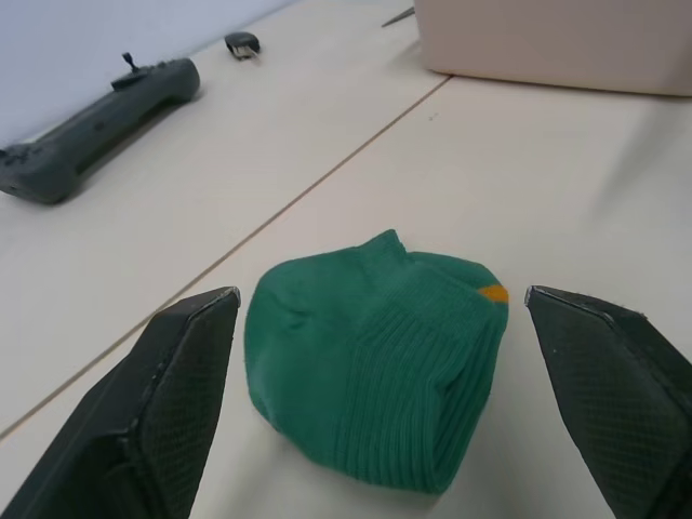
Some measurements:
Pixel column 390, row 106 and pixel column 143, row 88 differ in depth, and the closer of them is pixel column 390, row 106.
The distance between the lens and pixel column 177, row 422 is 2.6 inches.
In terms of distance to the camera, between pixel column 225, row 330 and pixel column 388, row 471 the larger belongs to pixel column 388, row 471.
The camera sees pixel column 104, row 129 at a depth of 14.4 inches.
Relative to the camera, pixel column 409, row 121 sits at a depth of 12.6 inches.
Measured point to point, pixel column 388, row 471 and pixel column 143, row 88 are 16.0 inches apart.
